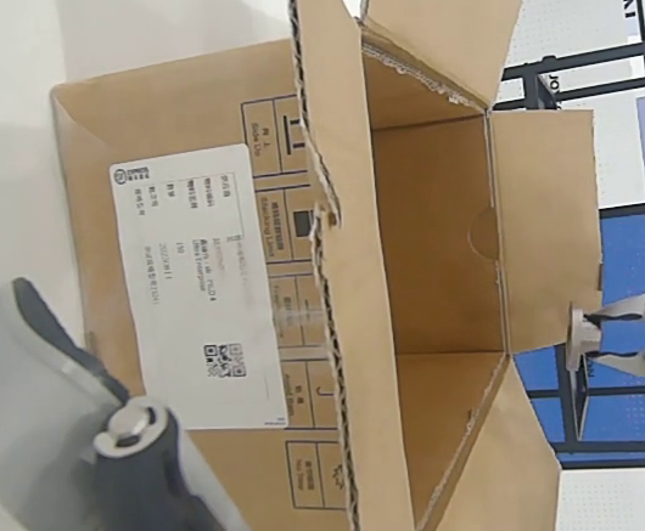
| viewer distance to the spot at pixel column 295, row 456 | 277 mm |
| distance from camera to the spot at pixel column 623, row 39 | 2818 mm |
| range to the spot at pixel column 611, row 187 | 2934 mm |
